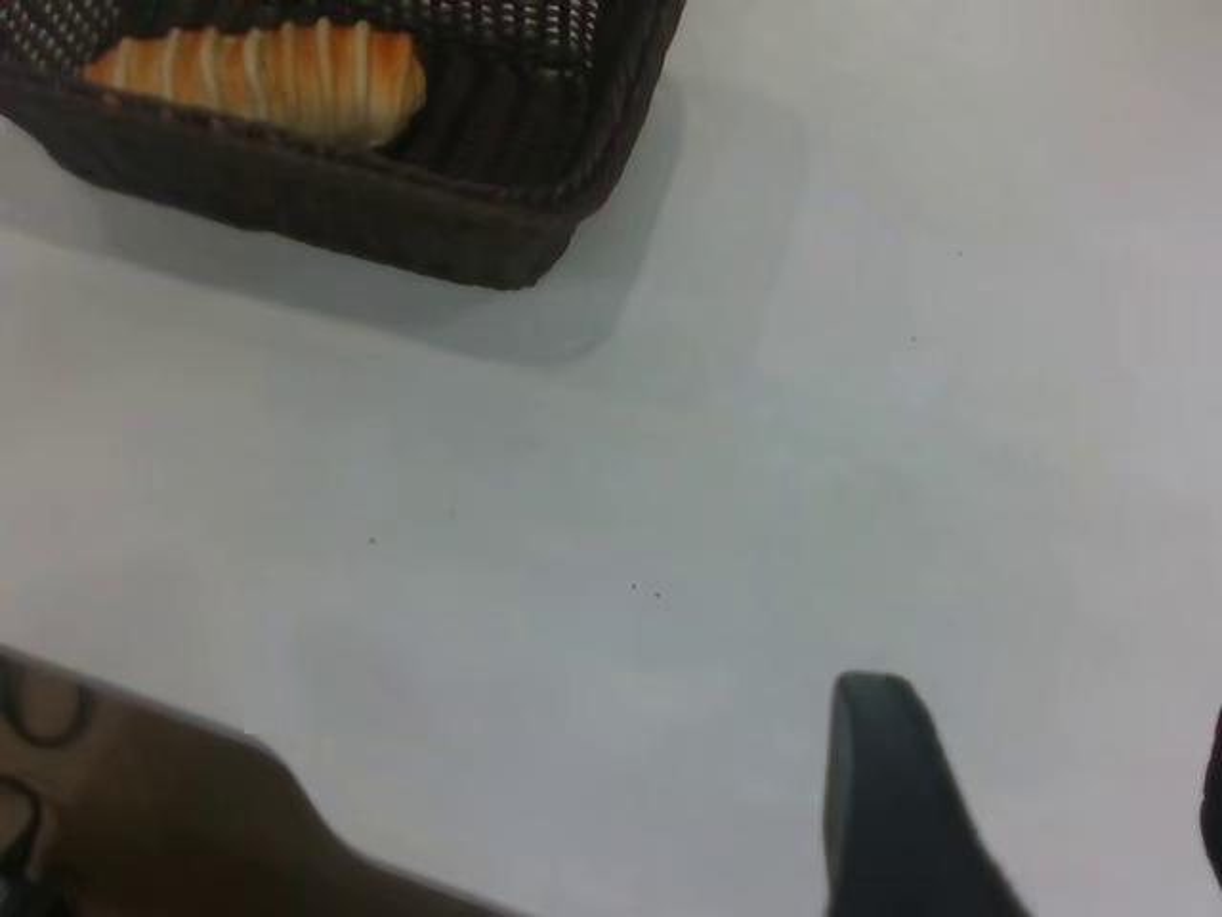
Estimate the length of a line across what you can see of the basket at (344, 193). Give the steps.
True span ≈ 25.1 cm
Edge pixels: (42, 145), (632, 145)
Apparent span = 632 - 42 = 590 px
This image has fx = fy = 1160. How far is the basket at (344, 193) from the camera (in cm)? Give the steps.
Distance = focal length · true span / apparent span = 1160 · 25.1 / 590 = 49.3 cm
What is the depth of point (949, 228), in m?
0.567
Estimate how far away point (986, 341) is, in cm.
53.4
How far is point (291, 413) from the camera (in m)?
0.498
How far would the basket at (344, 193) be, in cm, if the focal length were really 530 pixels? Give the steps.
Distance = focal length · true span / apparent span = 530 · 25.1 / 590 = 22.5 cm
